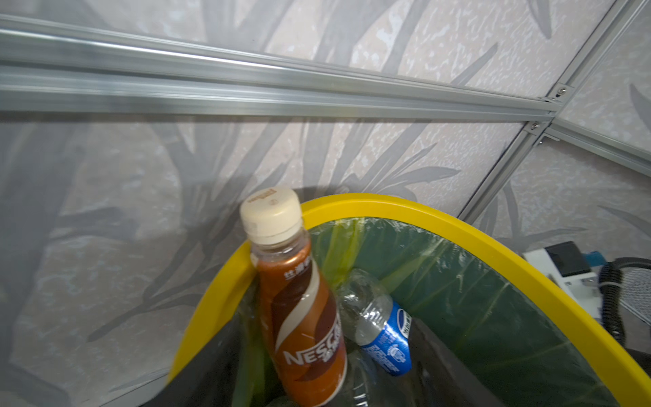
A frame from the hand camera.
TCP-closest the bin at [458, 229] or the brown coffee bottle at [299, 317] - The brown coffee bottle
